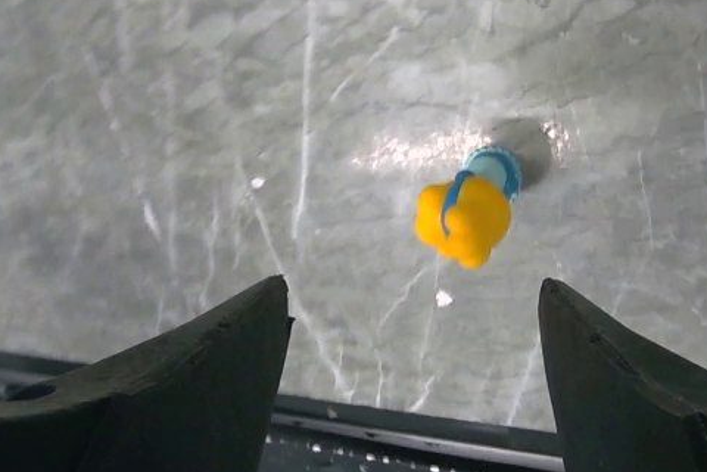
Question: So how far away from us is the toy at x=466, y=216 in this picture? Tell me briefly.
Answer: 0.188 m from the camera.

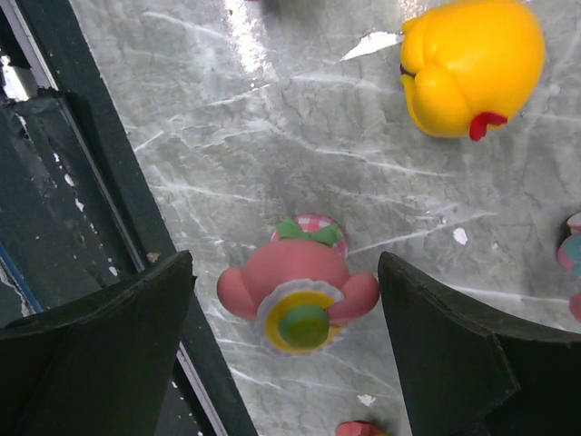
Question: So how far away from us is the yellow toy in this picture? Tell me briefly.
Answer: 0.085 m from the camera.

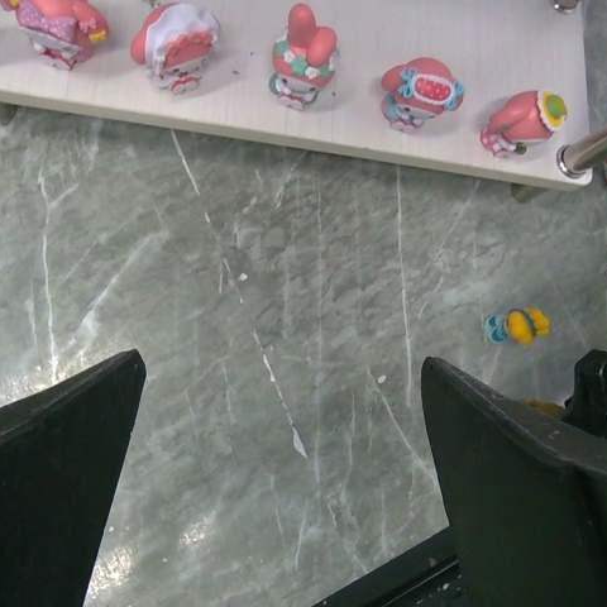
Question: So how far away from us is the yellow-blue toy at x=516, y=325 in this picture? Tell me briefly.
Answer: 0.403 m from the camera.

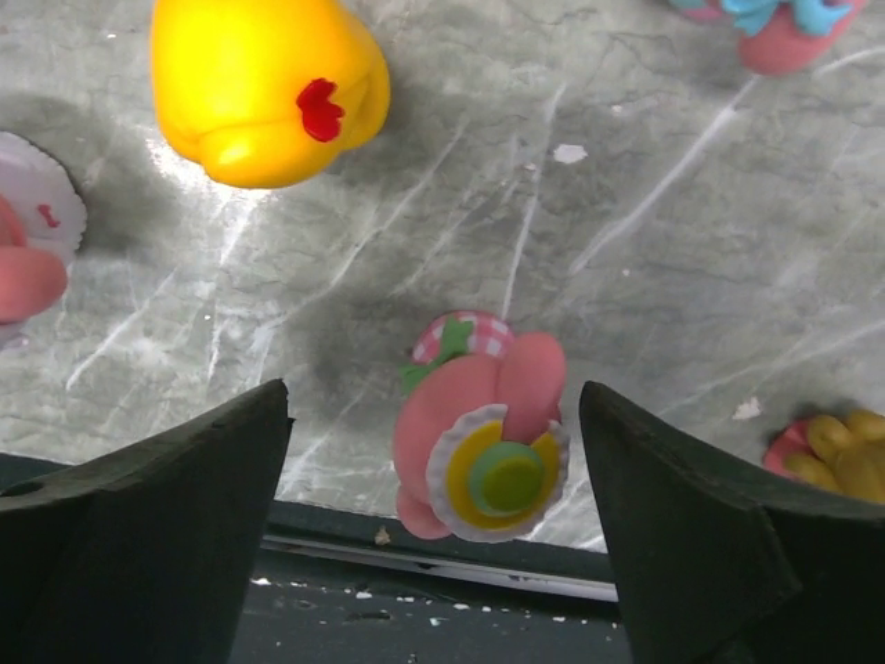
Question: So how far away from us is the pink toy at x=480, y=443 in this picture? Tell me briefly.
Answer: 0.114 m from the camera.

